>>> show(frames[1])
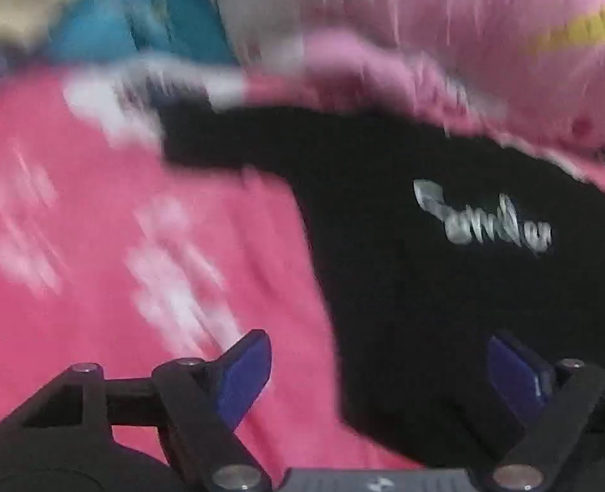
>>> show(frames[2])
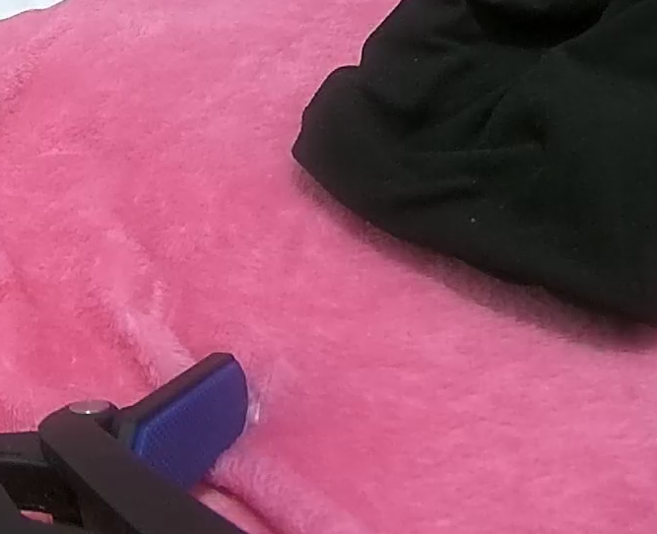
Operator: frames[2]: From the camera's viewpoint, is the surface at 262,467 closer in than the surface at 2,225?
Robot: yes
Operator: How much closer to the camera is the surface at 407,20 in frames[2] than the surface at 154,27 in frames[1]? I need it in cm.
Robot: 32.6 centimeters
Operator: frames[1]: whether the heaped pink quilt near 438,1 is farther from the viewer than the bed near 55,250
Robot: yes
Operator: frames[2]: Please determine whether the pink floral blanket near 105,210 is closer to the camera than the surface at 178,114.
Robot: yes
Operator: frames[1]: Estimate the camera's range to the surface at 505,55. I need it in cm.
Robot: approximately 65.0 centimeters
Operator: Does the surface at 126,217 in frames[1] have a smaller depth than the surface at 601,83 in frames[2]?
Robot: no
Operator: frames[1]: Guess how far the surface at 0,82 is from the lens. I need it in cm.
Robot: approximately 43.1 centimeters
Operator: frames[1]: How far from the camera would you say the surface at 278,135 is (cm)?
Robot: approximately 50.1 centimeters
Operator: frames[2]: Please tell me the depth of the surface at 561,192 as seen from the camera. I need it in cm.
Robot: approximately 16.8 centimeters
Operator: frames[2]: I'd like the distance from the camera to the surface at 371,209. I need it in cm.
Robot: approximately 18.1 centimeters
